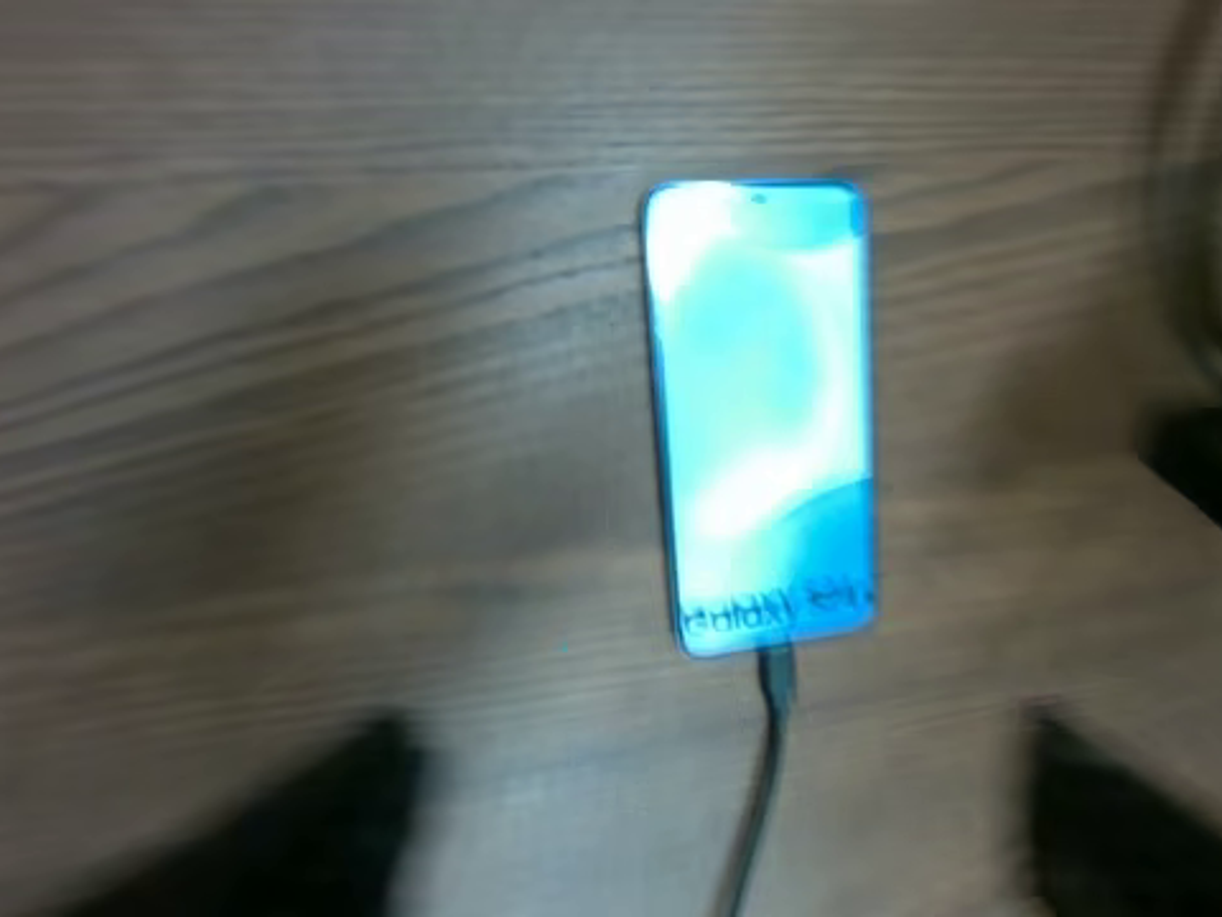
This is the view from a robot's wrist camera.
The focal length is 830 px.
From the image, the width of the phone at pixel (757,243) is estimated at seven centimetres.
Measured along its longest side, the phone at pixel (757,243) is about sixteen centimetres.
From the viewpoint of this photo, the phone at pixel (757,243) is twenty-seven centimetres away.
